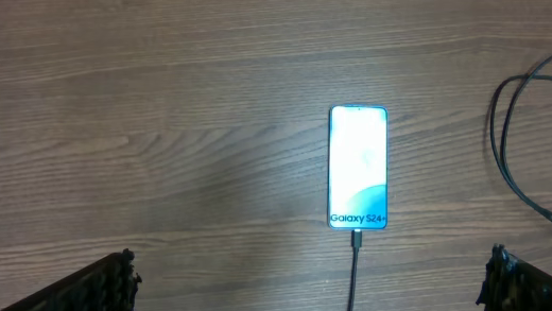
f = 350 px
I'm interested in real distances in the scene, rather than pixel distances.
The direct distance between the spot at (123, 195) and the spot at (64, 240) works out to 3 inches.
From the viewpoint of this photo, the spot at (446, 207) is 17 inches away.
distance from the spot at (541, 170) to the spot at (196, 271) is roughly 19 inches
